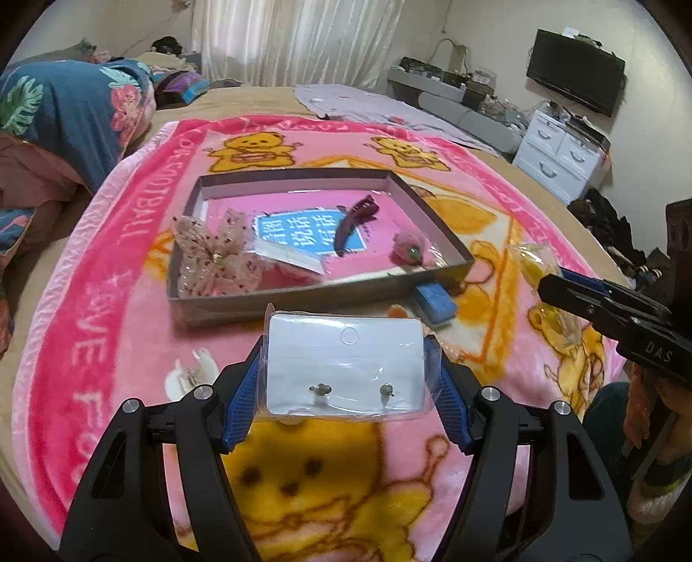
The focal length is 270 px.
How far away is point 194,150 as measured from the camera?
1.504ft

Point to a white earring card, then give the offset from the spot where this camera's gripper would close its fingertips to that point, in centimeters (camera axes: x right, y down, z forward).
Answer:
(344,368), offset (0.0, 0.1, -3.1)

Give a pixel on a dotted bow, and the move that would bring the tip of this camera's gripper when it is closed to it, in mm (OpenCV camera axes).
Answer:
[216,255], offset (-121, -54, 100)

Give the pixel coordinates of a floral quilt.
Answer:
(74,113)

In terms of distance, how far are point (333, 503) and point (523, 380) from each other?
8.21 inches

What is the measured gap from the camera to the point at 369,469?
14.3 centimetres

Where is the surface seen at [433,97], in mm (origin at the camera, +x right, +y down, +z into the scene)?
(800, -1616, 1933)

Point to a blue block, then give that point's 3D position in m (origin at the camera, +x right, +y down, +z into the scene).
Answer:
[435, 301], at (0.084, 0.024, 0.239)

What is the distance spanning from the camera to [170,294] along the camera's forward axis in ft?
0.585

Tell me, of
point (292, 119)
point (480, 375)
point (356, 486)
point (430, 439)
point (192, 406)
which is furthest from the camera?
point (292, 119)

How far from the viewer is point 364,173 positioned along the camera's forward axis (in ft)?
1.322

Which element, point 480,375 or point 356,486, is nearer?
point 356,486

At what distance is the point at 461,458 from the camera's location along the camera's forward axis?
15.3cm

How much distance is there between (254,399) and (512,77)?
2579mm

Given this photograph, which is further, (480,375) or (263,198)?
(263,198)

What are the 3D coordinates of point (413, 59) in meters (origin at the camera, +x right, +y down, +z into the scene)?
(0.782, -2.461, 2.222)

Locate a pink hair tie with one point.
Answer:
[409,253]

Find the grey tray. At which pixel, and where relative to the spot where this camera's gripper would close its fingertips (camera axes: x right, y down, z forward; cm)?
(294,298), offset (-4.0, -1.6, 8.1)

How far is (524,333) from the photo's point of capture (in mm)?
256

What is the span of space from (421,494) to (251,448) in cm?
12.1

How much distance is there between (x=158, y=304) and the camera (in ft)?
0.684

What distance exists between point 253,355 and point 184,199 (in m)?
0.347

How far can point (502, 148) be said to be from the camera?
1.465m
